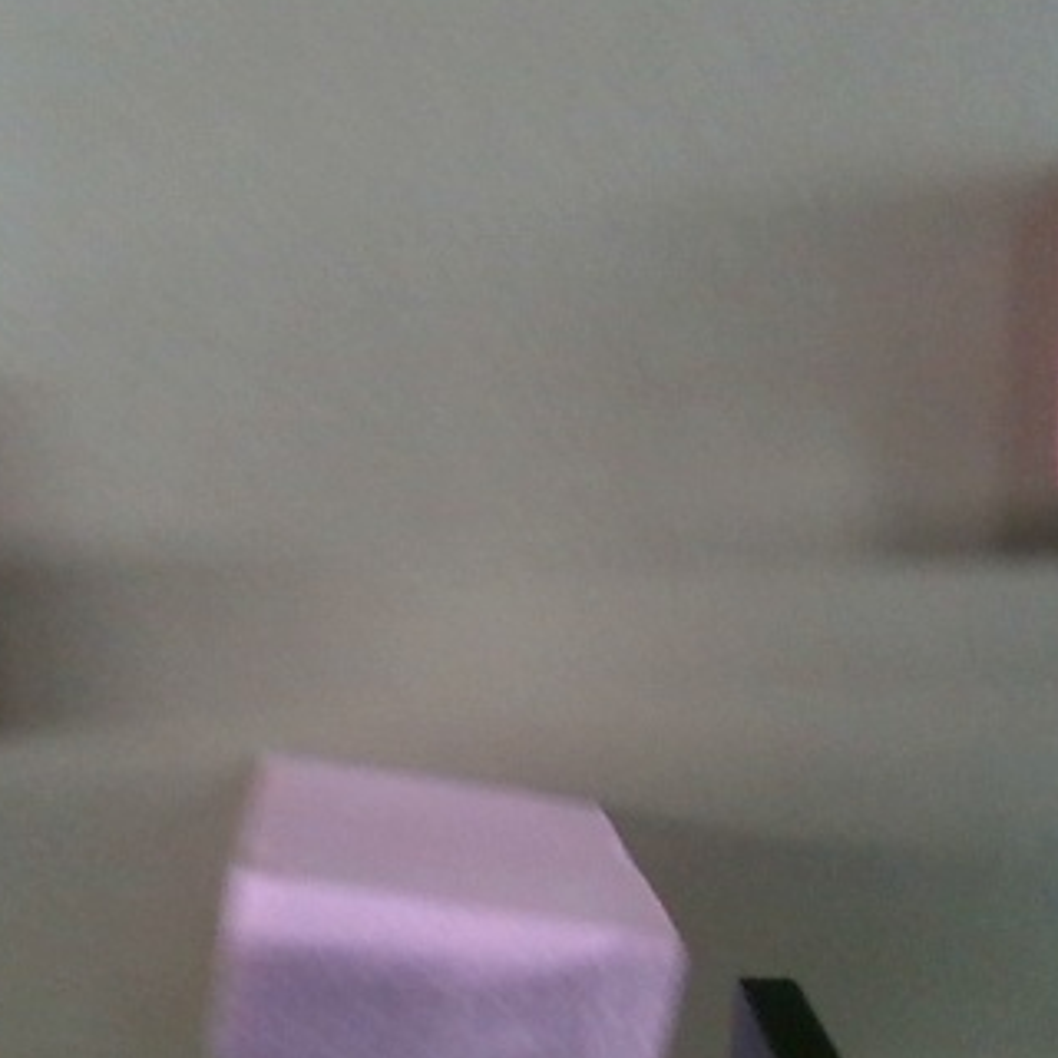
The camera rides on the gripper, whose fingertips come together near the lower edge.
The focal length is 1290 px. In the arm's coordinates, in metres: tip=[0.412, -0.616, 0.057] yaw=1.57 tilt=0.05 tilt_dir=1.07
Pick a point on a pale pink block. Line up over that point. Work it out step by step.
Pale pink block: at (428, 1049)
Spot straight below the gripper: (356, 1036)
Offset right in the picture ≈ 0.009 m
Offset up in the picture ≈ -0.002 m
Picture right, in the arm's axes = (cos(yaw), sin(yaw)) = (cos(1.57), sin(1.57)) = (0.001, 1.000)
Picture up, in the arm's axes = (-sin(yaw), cos(yaw)) = (-1.000, 0.001)
Move = offset right · picture right + offset up · picture up = 0.009 · (0.001, 1.000) + (-0.002) · (-1.000, 0.001) = (0.002, 0.009) m
New position = tip + move = (0.412, -0.616) + (0.002, 0.009) = (0.414, -0.607) m
Distance to move = √(0.002² + 0.009²) = 0.009 m
Lined up to begin with (within 0.02 m)? 0.009 < 0.02, so yes
